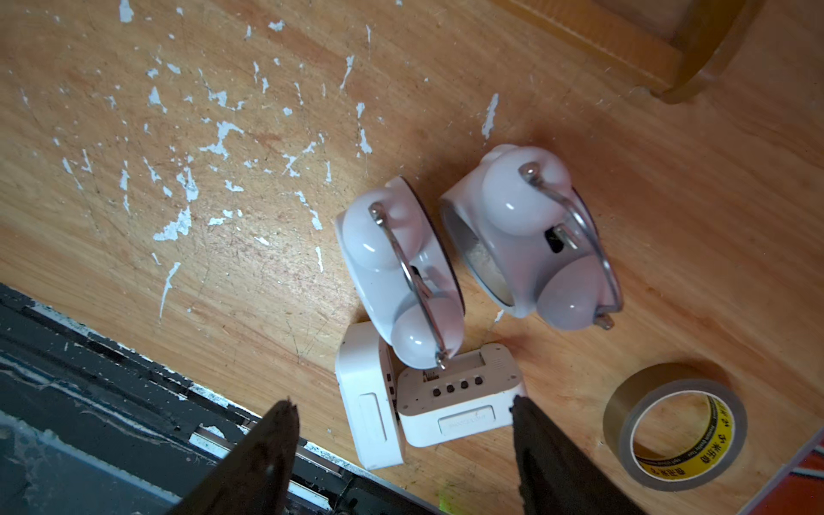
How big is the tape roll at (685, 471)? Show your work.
Real size ≈ 9.9 cm
Edges: (636, 480), (707, 378)
Size in the image = √((707 − 636)² + (480 − 378)²) = 124 px
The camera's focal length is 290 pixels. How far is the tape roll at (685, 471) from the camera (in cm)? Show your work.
Depth = focal length × real size ÷ size in the image = 290 × 9.9 ÷ 124 = 23.2 cm
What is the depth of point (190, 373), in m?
0.250
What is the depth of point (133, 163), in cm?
21.4
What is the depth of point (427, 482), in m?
0.270
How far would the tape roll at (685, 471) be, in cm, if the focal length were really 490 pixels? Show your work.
Depth = focal length × real size ÷ size in the image = 490 × 9.9 ÷ 124 = 39.1 cm
